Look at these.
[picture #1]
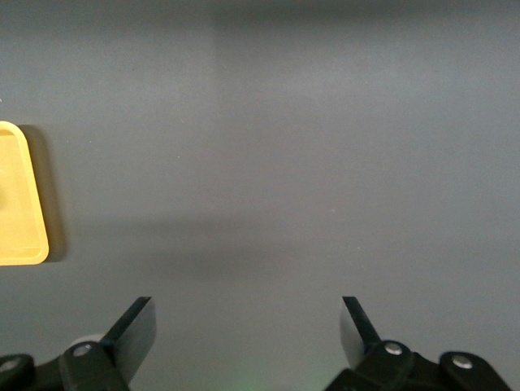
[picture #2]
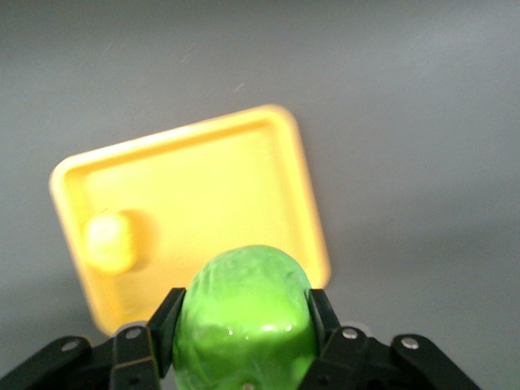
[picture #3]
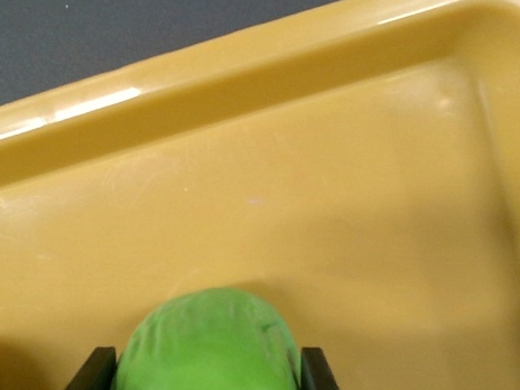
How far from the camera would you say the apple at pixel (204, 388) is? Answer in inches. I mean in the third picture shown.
4.4 in
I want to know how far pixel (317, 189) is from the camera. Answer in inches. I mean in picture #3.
7.1 in
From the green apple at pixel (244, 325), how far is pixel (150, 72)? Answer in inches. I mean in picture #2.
15.6 in
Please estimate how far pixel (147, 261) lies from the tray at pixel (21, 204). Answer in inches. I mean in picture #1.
10.3 in
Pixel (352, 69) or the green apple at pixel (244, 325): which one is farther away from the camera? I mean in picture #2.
Pixel (352, 69)
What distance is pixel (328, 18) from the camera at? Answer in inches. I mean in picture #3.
6.5 in
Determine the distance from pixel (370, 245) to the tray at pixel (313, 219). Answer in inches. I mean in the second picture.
3.9 in
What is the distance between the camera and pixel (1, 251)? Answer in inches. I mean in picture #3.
7.3 in
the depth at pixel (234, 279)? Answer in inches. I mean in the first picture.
23.7 in
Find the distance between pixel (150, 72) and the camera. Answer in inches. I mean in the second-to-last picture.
16.5 in
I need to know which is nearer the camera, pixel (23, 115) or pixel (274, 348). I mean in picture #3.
Pixel (274, 348)
